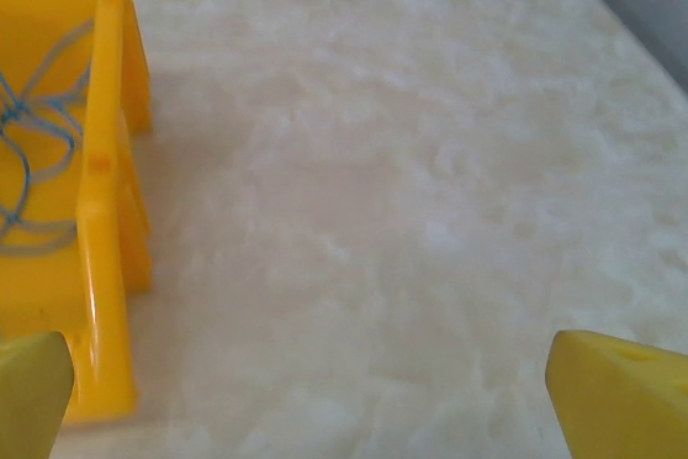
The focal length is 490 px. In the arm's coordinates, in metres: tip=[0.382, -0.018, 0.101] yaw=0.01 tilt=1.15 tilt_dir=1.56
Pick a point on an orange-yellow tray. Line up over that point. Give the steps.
Orange-yellow tray: pixel (99, 180)
Spot straight below the gripper: (296, 451)
Offset right in the image ≈ -0.059 m
Offset up in the image ≈ 0.054 m
Image right, in the arm's axes = (cos(yaw), sin(yaw)) = (cos(0.01), sin(0.01)) = (1.000, 0.010)
Image up, in the arm's axes = (-sin(yaw), cos(yaw)) = (-0.010, 1.000)
Move = offset right × image right + offset up × image up = -0.059 × (1.000, 0.010) + 0.054 × (-0.010, 1.000) = (-0.060, 0.053) m
New position = tip + move = (0.382, -0.018) + (-0.060, 0.053) = (0.322, 0.035) m
Length of the move = √((-0.060)² + 0.053²) = 0.080 m
Already lined up (within 0.02 m)? 0.080 ≥ 0.02, so no
